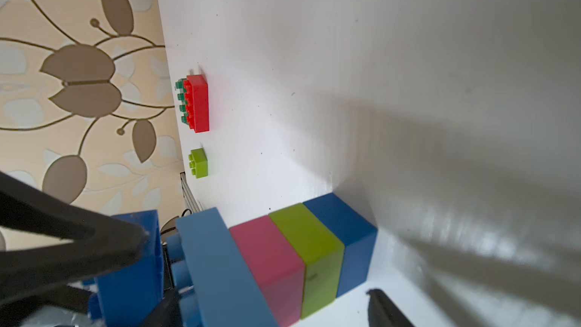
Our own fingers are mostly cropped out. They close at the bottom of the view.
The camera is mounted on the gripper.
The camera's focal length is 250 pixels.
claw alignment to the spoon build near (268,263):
0 mm left, 20 mm up
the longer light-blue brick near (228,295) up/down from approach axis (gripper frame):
22 mm up
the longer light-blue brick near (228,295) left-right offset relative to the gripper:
12 mm left
